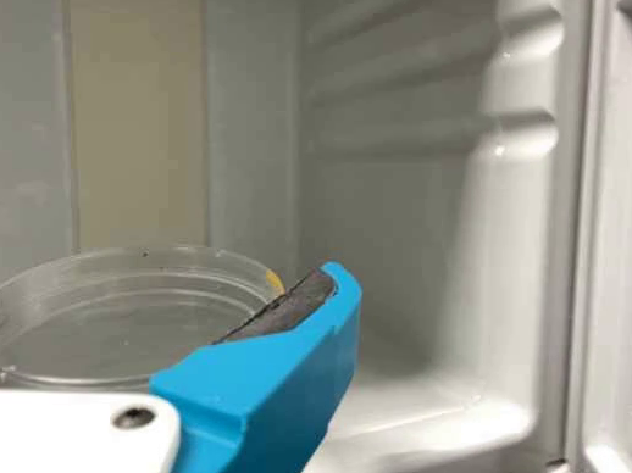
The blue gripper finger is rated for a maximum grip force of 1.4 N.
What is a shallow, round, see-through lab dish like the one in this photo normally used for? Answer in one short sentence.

It is normally used to grow or hold samples, such as cell or bacteria cultures.

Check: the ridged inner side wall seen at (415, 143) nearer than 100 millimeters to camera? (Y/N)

N

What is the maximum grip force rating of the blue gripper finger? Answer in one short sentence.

The blue gripper finger is rated for a maximum grip force of 1.4 N.

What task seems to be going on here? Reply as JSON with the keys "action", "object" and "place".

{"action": "putting in or taking out", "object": "clear round dish", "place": "pale compartment with ridged walls"}

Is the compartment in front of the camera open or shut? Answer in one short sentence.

The compartment is open.

